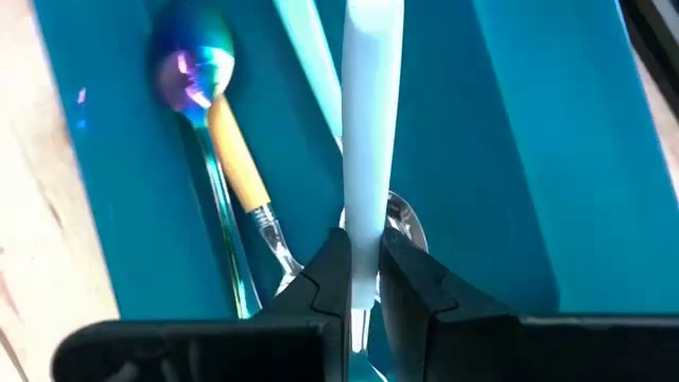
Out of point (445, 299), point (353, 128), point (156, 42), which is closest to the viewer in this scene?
point (445, 299)

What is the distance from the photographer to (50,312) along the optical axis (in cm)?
17.5

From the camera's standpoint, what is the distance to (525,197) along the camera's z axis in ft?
0.576

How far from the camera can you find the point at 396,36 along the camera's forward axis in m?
0.083

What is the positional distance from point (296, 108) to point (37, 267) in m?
0.155

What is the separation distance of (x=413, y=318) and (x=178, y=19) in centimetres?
16.8

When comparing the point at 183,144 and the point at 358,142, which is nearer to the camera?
the point at 358,142

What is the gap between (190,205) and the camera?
0.557 feet

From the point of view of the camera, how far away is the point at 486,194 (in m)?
0.176

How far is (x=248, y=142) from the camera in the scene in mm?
173

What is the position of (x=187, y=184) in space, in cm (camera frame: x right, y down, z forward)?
(-7.4, -0.3, 17.1)

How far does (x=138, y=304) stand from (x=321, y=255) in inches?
3.74

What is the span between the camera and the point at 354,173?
0.093 meters

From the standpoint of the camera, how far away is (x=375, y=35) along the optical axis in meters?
0.081

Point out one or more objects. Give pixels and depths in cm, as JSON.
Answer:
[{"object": "orange handle", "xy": [218, 127], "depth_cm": 16.4}, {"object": "utensil", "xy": [370, 139], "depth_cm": 9.0}]

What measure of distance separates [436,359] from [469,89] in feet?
0.480

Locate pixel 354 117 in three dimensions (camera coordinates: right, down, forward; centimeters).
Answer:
(0.4, -1.8, 8.9)

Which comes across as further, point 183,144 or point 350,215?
point 183,144
